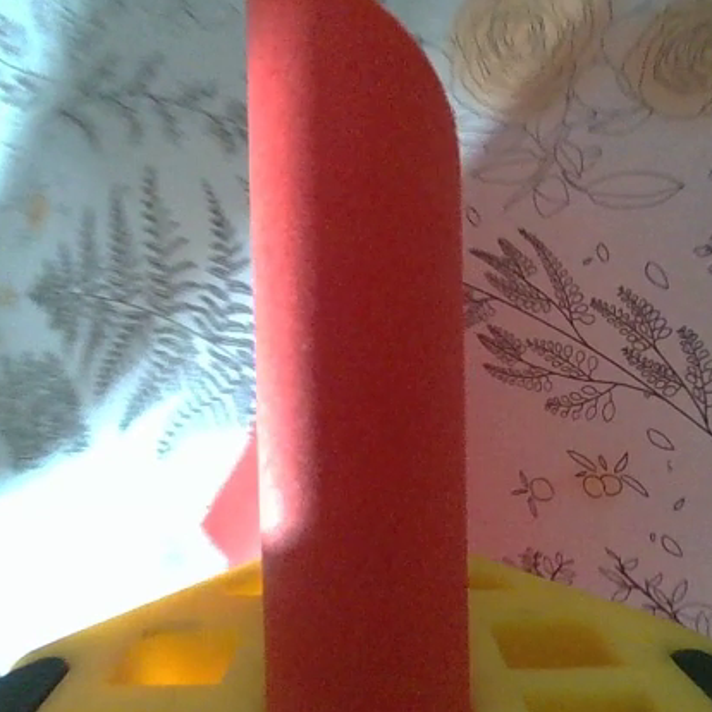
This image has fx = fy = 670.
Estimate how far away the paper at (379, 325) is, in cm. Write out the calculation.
Actual size ≈ 1.6 cm
Endpoints: (254, 329), (462, 324)
Size in pixels = sqrt((462 - 254)^2 + (329 - 324)^2) = 208 px
Distance from the camera = focal length * actual size / size in pixels = 670 * 1.6 / 208 = 5.2 cm
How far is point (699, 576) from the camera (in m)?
0.146
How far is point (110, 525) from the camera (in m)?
0.255
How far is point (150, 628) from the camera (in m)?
0.070
